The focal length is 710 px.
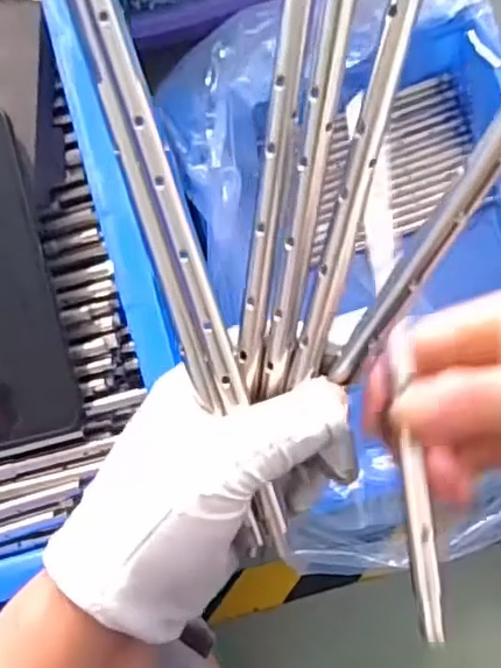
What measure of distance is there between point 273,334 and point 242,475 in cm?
5.0

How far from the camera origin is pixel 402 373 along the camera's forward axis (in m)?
0.246

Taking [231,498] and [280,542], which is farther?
[280,542]

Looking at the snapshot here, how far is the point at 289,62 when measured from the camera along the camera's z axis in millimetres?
222

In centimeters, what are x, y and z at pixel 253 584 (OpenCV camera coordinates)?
(0.3, 25.7, 69.3)

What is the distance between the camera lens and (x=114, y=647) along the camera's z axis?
0.760 feet

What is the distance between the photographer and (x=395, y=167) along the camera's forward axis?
2.493 ft

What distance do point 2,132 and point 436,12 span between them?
47.9 centimetres

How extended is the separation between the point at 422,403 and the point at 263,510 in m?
0.065

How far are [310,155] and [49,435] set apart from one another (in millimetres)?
211

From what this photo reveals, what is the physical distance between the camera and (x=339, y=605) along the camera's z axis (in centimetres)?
69.3

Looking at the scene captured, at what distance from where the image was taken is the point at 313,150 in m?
0.216

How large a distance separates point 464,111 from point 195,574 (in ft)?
2.140

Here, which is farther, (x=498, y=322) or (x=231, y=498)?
(x=498, y=322)

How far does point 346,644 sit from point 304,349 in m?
0.550

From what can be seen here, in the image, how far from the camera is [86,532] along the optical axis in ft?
0.756

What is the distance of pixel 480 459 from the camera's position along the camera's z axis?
268 millimetres

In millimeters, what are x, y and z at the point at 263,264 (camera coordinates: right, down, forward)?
(4, -22, 236)

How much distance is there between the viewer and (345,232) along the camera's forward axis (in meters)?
0.229

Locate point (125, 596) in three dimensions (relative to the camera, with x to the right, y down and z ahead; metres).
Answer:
(-0.040, 0.084, 0.217)
